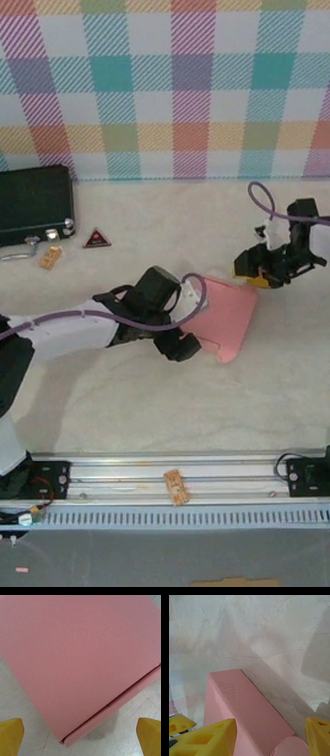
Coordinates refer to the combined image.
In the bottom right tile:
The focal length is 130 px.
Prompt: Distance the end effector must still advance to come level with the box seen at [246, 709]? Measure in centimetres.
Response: 3.2 centimeters

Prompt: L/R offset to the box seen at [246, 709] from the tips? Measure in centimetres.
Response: left by 2.3 centimeters

